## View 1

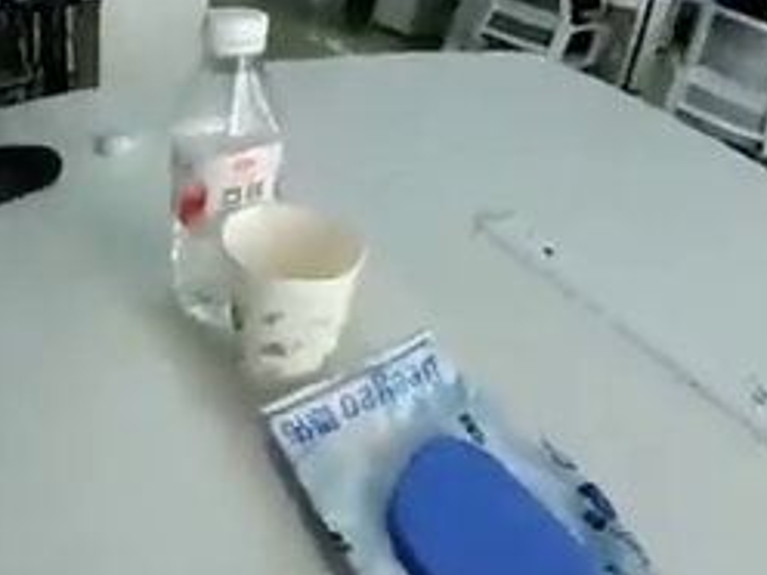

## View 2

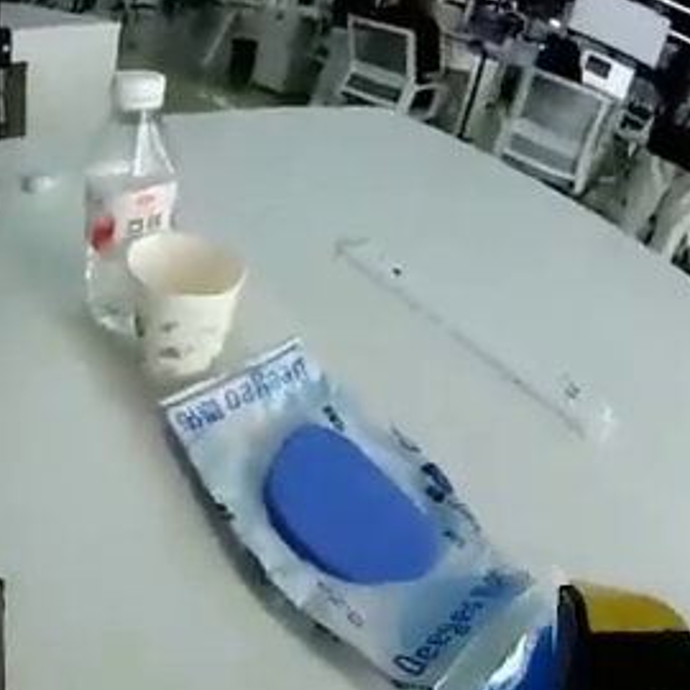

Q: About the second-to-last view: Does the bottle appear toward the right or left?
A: left
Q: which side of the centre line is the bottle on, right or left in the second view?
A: left
